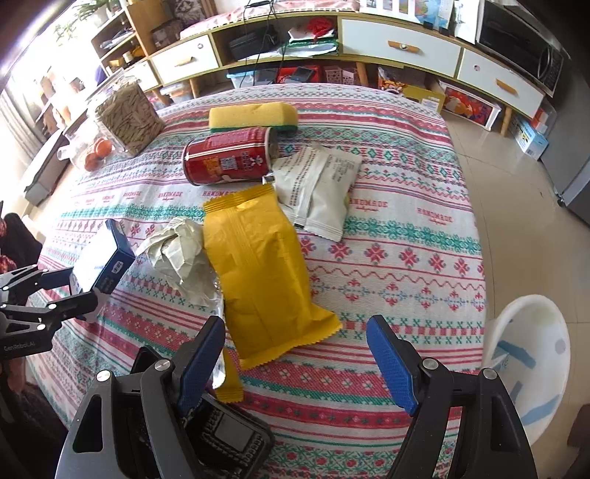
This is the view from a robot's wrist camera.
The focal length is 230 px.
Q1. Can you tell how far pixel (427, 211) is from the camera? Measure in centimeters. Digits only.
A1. 18.2

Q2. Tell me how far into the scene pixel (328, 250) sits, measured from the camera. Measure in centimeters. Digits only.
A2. 17.7

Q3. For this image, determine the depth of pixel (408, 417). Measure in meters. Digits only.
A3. 0.120

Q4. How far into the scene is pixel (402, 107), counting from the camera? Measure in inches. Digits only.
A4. 9.7

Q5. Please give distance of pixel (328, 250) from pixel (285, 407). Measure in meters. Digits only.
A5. 0.122

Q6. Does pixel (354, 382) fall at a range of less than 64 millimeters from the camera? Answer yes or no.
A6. No.

